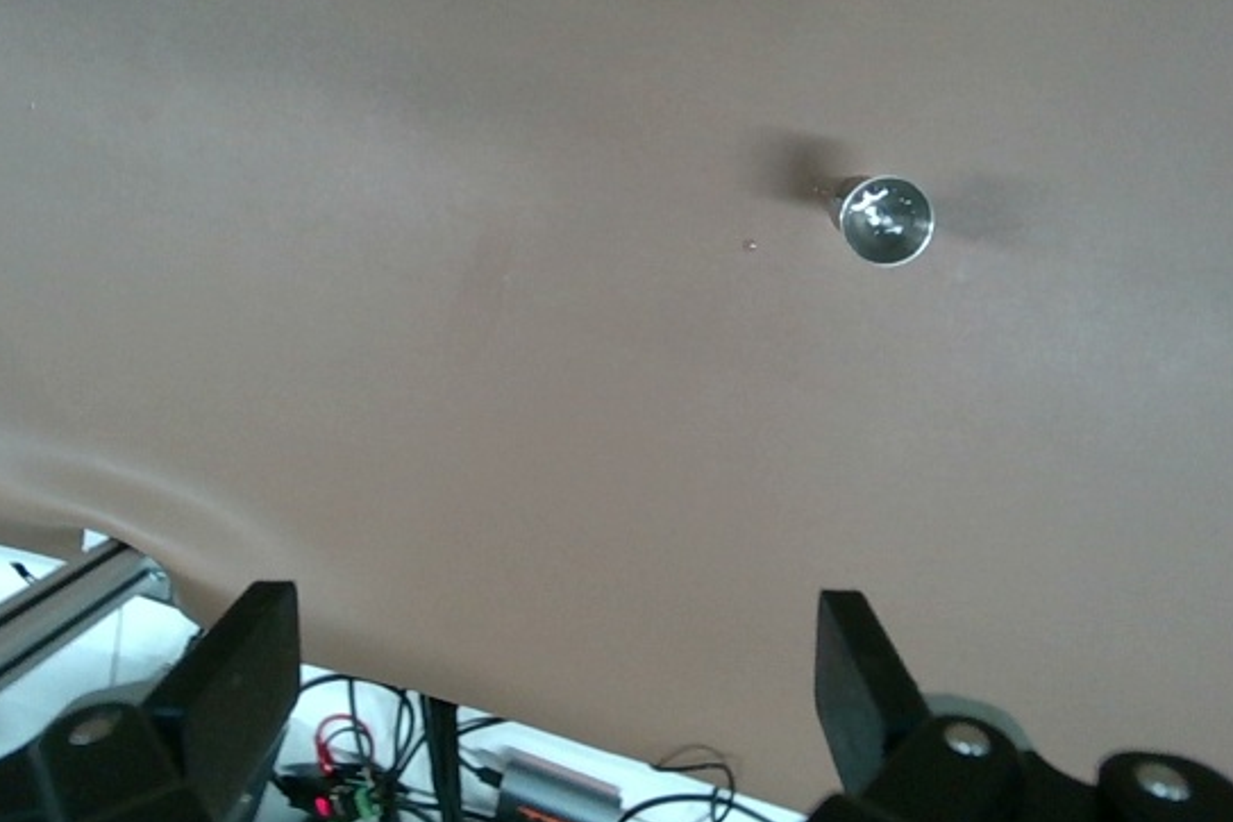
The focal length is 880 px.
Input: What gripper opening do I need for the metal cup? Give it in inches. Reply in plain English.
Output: In reality, the metal cup is 2.0 inches wide.
